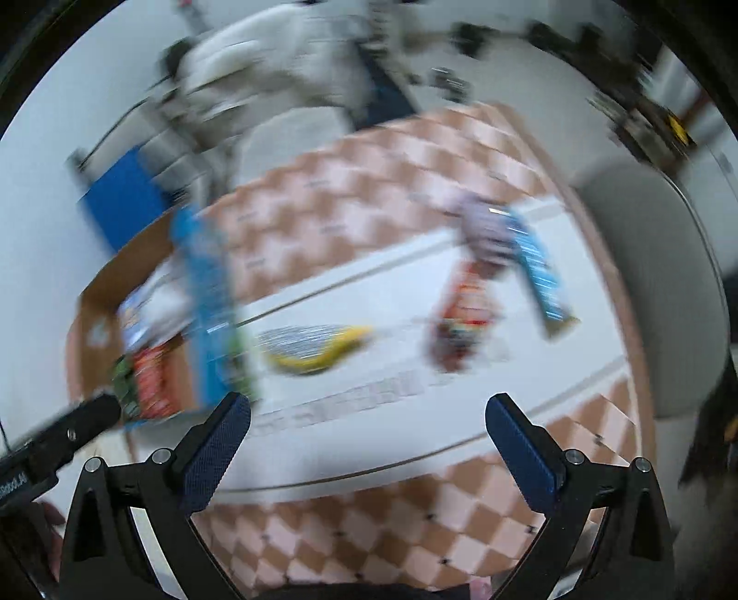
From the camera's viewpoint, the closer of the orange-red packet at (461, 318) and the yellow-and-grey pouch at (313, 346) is the orange-red packet.
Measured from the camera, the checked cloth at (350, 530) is 29.7 centimetres away.
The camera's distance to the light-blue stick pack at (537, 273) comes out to 29.6 centimetres.
